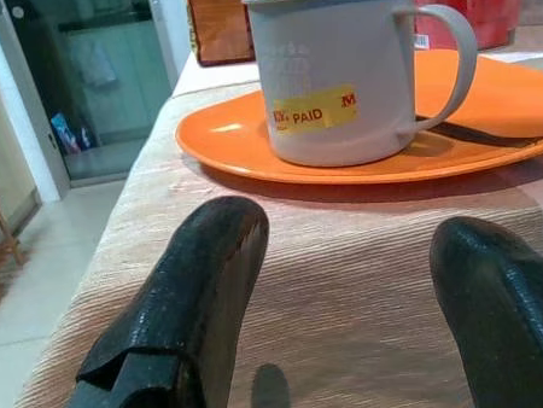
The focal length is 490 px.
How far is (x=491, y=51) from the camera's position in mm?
454

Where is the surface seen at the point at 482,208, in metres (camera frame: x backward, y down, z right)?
(-0.192, 0.002, 0.086)

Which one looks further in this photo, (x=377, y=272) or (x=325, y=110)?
(x=325, y=110)

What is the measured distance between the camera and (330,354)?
0.202 m

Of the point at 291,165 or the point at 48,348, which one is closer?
the point at 48,348

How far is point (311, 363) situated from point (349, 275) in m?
0.044

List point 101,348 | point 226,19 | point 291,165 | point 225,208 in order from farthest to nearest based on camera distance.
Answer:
1. point 226,19
2. point 291,165
3. point 225,208
4. point 101,348

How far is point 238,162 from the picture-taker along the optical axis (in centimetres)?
24.8

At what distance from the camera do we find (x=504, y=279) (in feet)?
0.236

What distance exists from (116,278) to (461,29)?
17.1 cm

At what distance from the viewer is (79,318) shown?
18.6 cm

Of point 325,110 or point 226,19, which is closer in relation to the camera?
point 325,110

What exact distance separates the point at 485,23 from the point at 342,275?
14.74 inches

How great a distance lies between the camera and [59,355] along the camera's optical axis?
18.5 cm

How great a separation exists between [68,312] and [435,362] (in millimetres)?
150

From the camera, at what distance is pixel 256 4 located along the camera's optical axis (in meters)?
0.220

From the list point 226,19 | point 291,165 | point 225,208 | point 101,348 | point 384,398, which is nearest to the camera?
point 101,348

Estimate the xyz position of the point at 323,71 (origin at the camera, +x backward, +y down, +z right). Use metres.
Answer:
(-0.215, -0.059, 0.024)

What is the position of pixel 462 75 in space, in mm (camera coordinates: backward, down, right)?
(-201, -55, 82)

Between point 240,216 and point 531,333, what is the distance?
0.183 feet

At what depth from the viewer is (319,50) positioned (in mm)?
212

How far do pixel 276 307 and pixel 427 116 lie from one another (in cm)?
16.3

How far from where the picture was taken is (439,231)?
0.101 meters
